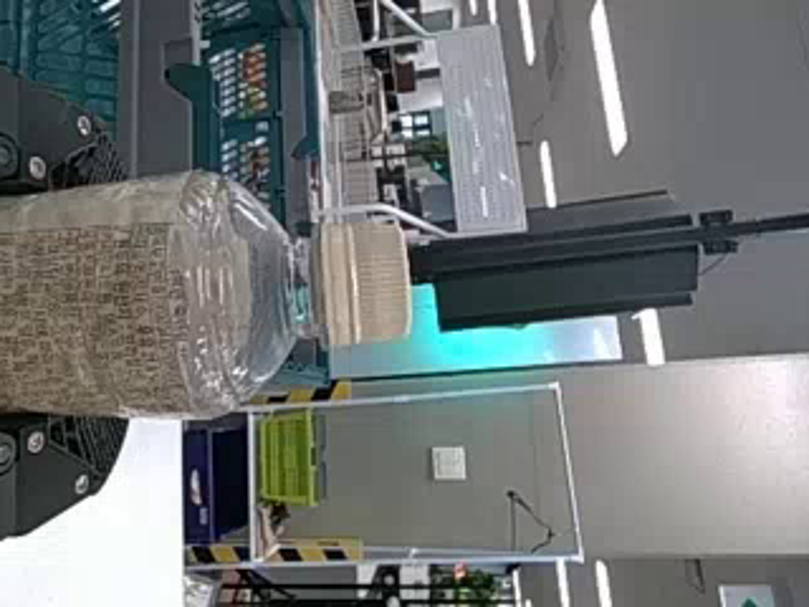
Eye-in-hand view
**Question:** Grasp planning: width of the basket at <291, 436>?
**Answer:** 0.21 m

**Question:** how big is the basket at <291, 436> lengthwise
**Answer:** 0.32 m

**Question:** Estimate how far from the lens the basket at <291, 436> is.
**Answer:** 1.99 m

